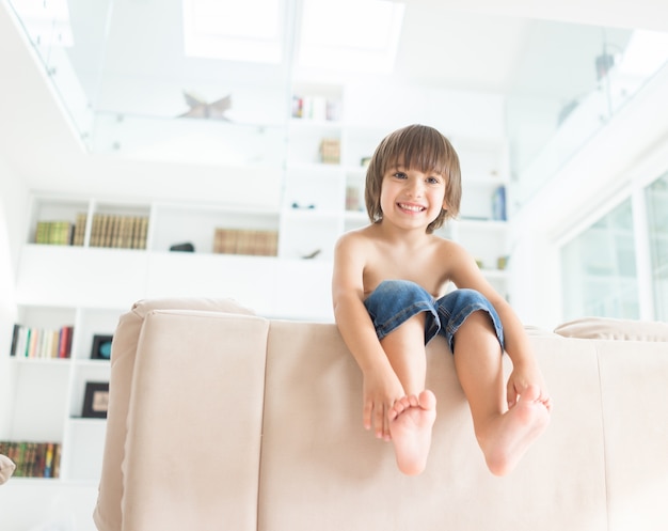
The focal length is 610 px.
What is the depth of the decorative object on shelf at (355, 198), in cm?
507.0
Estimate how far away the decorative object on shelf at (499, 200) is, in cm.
519.9
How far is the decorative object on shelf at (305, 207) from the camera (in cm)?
494.5
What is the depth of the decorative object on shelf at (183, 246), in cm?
482.8
